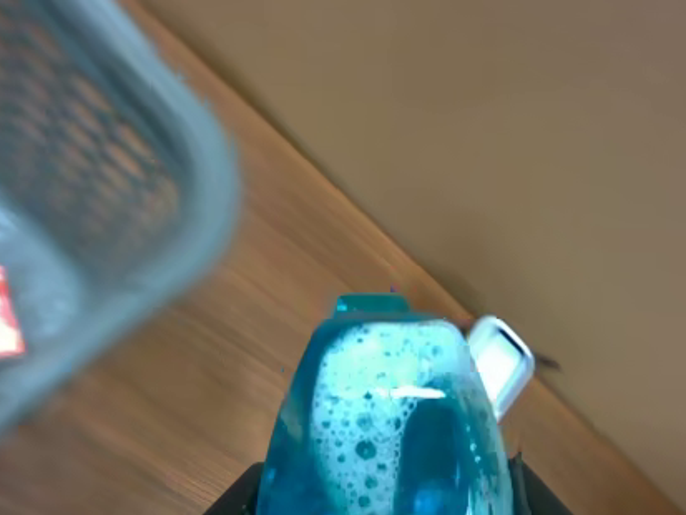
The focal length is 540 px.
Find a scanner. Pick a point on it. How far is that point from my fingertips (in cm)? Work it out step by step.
Where the fingertips would meet: at (385, 491), depth ≈ 9.5 cm
Scanner: at (500, 361), depth ≈ 64.6 cm
Forward = object depth - fingertip depth = 64.6 - 9.5 = 55.1 cm
Right of the fingertips ≈ 13.2 cm
Down from the fingertips ≈ 3.9 cm
Distance = √(forward² + right² + down²) = √(55.1² + 13.2² + 3.9²) = 56.8 cm
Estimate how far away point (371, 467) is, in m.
0.07
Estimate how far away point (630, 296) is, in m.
0.61
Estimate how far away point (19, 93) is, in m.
0.34
